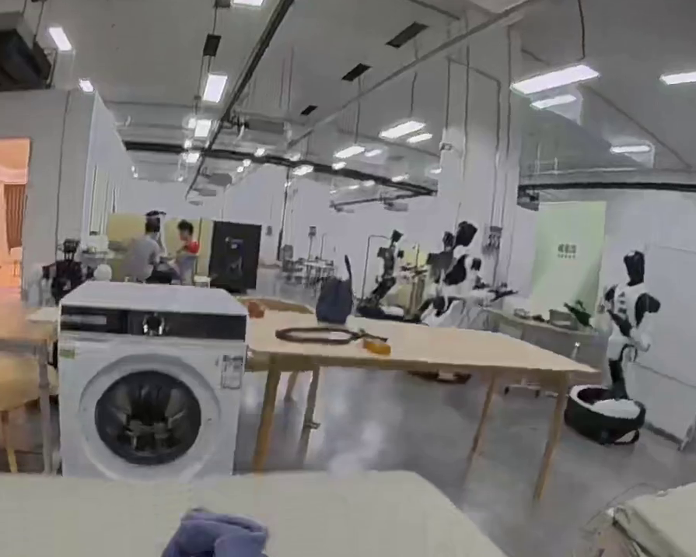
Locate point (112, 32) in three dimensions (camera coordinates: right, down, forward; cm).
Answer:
(-410.7, -503.9, 702.2)

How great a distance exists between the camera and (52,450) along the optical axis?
138.8 cm

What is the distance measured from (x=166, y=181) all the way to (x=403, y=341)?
750.8cm

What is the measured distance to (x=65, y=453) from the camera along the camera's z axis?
1.134m

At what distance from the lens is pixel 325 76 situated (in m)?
9.527

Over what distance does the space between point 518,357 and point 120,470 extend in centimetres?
179.4

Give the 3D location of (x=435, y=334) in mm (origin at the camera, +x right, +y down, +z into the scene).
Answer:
(462, 277, 2313)

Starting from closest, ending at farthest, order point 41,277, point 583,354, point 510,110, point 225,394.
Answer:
point 225,394
point 41,277
point 583,354
point 510,110

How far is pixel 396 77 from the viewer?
7393 millimetres

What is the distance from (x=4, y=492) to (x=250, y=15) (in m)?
8.393

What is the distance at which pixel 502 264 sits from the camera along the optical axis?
22.741ft

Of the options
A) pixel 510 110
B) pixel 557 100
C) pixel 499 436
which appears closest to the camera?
pixel 499 436

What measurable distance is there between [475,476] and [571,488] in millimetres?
654

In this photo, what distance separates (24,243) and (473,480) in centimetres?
599.3

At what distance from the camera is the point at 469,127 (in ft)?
22.010

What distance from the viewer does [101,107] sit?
18.827 feet

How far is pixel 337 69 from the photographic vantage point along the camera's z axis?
9349 mm

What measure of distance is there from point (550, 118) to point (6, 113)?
941.4 cm

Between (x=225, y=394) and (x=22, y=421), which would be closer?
(x=225, y=394)

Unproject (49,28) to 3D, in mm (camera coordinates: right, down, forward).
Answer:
(-4995, -5006, 6169)

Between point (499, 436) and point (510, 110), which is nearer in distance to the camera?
point (499, 436)

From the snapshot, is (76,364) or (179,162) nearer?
(76,364)

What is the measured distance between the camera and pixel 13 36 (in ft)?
11.714
